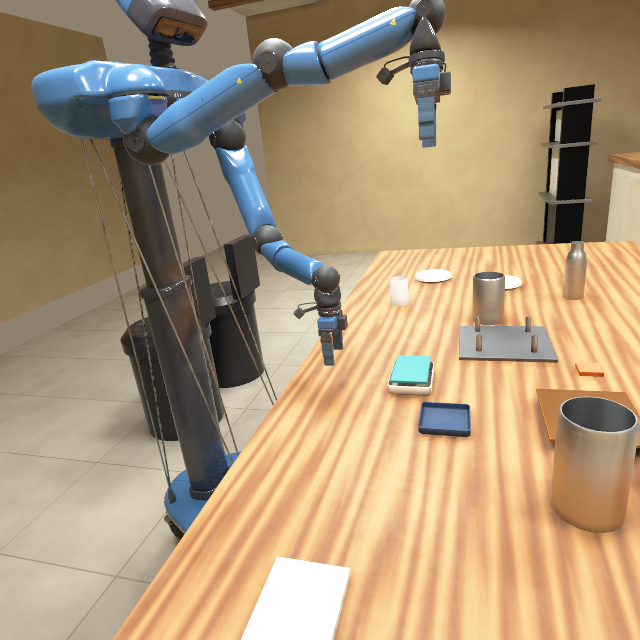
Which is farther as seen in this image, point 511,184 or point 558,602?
point 511,184

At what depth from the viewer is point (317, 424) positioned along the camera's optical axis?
3.977ft

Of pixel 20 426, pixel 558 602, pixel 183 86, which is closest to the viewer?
pixel 558 602

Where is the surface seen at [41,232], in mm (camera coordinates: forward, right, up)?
(5606, -3319, 1043)

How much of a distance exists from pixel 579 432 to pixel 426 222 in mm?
5568

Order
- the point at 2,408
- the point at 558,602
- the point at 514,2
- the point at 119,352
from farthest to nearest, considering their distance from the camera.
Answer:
the point at 514,2
the point at 119,352
the point at 2,408
the point at 558,602

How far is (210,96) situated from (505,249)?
2.117m

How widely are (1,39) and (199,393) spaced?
5686mm

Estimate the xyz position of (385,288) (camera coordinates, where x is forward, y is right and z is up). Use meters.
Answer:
(2.238, 0.312, 0.150)

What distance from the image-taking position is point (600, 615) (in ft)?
2.215

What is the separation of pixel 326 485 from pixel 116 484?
172.3 centimetres

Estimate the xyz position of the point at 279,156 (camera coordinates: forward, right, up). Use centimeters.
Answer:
(626.7, -54.0, 217.8)

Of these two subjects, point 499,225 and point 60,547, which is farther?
point 499,225

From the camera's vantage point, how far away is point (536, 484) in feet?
3.055

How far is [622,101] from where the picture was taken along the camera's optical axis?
5.042 meters

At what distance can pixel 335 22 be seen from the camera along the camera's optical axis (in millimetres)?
5513

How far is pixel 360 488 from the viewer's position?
0.973m

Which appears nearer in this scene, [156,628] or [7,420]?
[156,628]

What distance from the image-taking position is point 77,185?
6.127 m

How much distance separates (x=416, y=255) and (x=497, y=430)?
5.894 ft

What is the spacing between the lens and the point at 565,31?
16.266ft

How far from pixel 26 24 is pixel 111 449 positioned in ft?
17.891

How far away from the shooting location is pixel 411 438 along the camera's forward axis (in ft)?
3.656
